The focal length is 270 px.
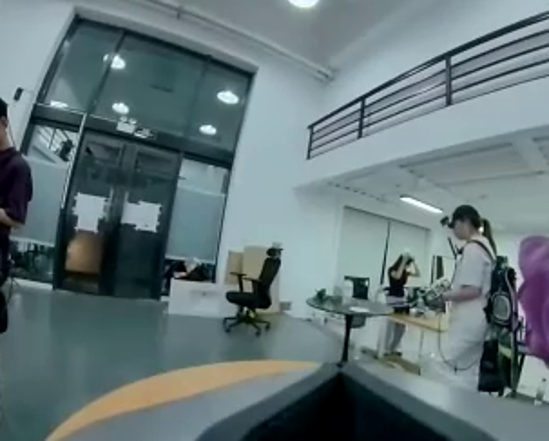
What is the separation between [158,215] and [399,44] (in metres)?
4.438

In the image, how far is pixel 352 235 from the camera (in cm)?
528.2

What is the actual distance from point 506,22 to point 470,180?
6.896 ft

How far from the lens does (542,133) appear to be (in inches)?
59.40

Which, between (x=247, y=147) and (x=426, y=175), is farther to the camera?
(x=247, y=147)

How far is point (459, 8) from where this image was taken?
93.89 inches

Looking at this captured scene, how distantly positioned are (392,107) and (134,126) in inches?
151.28

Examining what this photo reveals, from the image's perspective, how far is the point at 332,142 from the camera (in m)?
4.395

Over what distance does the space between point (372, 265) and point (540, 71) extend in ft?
14.872

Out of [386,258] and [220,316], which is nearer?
[220,316]

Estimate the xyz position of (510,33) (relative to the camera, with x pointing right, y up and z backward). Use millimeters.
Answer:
(2202, 1934, -1771)

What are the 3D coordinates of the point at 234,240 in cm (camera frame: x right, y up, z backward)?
(-64.6, -31.9, -449.3)

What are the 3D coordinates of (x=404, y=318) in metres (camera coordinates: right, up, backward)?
(1.546, -1.208, -2.942)

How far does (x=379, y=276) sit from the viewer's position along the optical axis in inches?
215.37

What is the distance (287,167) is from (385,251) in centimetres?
275.6

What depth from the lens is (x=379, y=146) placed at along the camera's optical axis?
3.196 meters

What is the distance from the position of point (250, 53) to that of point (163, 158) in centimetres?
237.7

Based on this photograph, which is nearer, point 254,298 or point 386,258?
point 254,298

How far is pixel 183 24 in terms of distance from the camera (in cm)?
411.5

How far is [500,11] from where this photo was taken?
187.7cm

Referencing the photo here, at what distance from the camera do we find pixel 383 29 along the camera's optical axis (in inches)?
142.50
